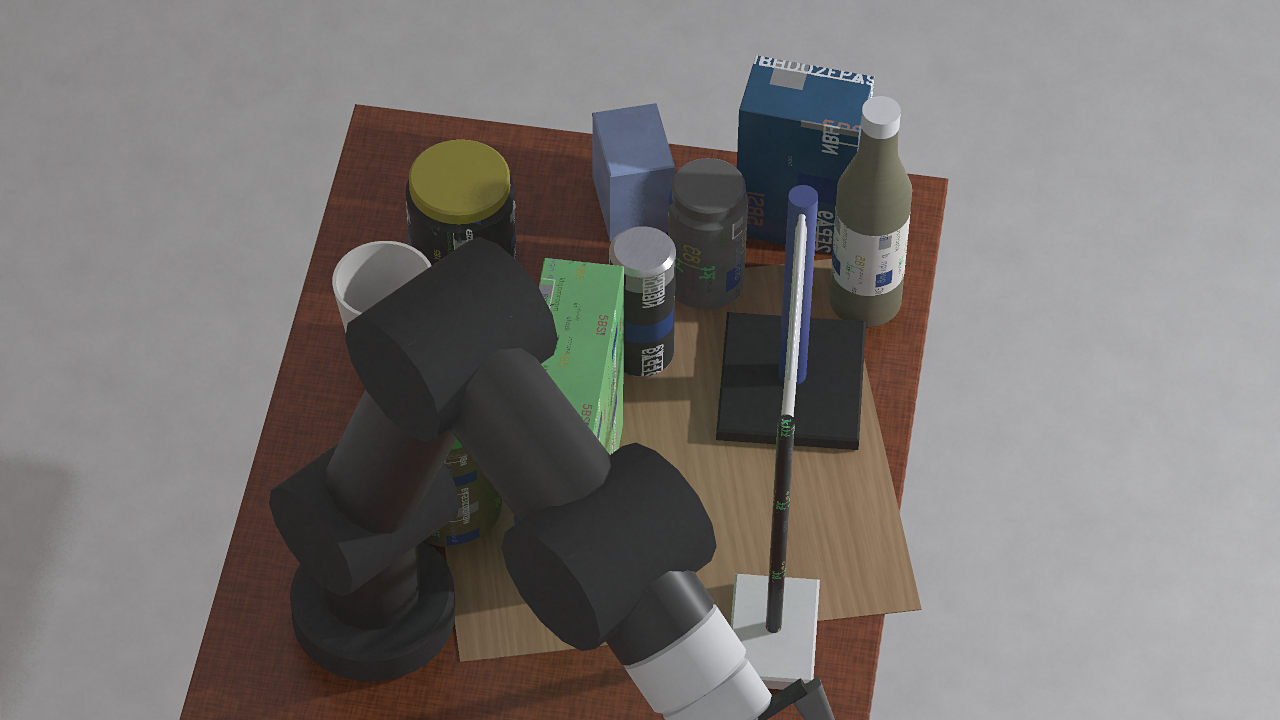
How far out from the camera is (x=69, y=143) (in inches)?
160.59

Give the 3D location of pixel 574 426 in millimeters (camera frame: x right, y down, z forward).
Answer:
(-43, 44, 2428)

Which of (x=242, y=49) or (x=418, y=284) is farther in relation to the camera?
(x=242, y=49)

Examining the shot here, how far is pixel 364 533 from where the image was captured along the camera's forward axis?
2697 mm

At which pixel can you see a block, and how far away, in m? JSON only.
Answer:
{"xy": [632, 168], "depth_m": 3.043}

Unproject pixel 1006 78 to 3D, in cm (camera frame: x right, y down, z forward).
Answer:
(41.1, -31.5, 414.9)

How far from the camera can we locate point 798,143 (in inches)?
118.15

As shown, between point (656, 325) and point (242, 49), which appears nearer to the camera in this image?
point (656, 325)

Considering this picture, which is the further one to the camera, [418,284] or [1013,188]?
[1013,188]

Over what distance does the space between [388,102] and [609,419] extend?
133.9cm

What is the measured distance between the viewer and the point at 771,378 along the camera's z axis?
2.994m

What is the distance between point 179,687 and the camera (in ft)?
11.922

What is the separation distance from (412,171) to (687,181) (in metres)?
0.227

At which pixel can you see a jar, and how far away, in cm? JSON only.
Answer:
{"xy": [459, 199], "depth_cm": 299.6}

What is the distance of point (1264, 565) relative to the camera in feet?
12.251

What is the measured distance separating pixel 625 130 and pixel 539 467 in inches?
27.95

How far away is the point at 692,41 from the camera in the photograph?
4181 mm

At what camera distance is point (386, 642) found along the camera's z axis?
2807 millimetres

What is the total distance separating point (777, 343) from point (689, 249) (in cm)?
10.7
